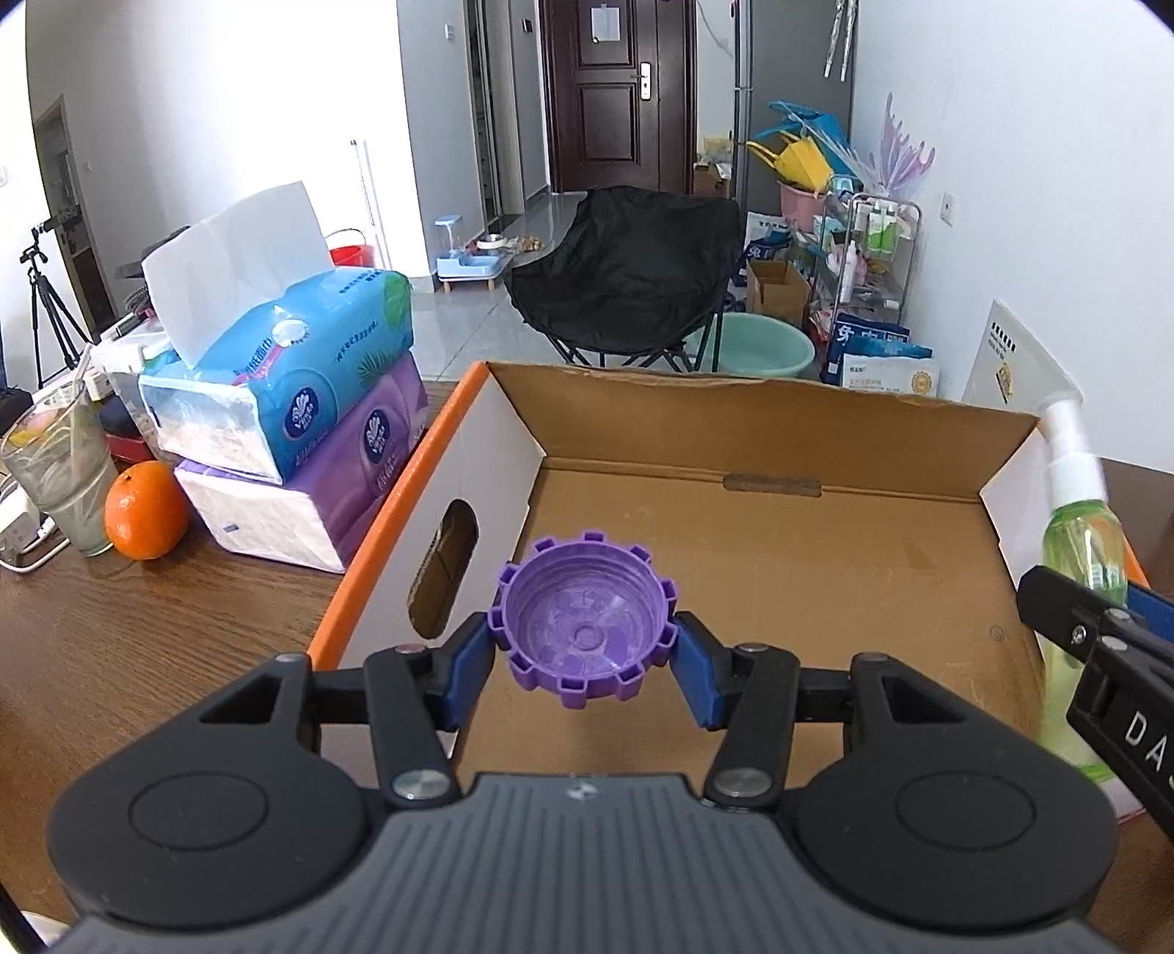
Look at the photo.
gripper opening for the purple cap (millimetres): 50
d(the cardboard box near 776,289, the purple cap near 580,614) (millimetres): 1969
